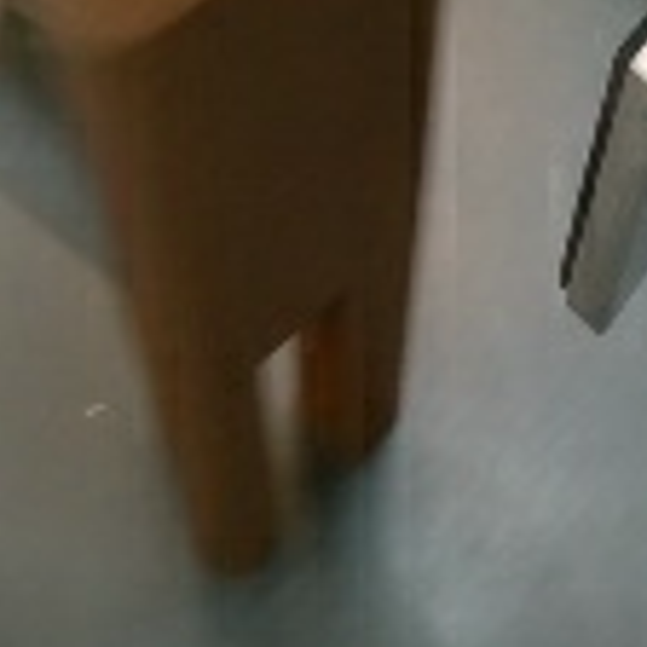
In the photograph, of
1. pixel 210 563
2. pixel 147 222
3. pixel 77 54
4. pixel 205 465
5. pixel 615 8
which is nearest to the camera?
pixel 77 54

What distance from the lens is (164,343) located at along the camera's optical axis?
156 millimetres

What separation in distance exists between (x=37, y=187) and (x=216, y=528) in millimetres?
114

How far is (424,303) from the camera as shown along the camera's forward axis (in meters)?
0.264

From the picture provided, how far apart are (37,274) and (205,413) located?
4.59 inches

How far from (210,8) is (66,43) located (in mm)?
18

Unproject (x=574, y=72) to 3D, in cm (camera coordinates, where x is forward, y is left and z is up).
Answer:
(29.6, -8.4, 6.3)

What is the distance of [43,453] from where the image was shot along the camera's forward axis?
0.248 meters

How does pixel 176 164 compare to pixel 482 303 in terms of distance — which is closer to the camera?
pixel 176 164

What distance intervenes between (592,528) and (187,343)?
132 mm

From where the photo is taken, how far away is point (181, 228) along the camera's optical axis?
13.3cm

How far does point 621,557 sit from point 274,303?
0.401 feet

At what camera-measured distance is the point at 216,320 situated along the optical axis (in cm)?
15.4

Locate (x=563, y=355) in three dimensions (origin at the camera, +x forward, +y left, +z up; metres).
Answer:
(0.258, -0.069, -0.007)

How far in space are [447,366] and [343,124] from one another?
120 mm

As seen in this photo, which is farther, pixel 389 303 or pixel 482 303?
pixel 482 303

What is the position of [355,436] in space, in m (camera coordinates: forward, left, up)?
(0.237, -0.008, -0.021)

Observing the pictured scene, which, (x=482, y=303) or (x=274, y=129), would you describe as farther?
(x=482, y=303)

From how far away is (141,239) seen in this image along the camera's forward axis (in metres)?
0.133

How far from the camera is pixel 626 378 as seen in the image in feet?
0.837

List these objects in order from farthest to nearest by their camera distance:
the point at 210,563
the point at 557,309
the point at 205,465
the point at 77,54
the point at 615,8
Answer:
1. the point at 615,8
2. the point at 557,309
3. the point at 210,563
4. the point at 205,465
5. the point at 77,54

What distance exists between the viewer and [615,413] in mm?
251

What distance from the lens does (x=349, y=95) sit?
14.3cm
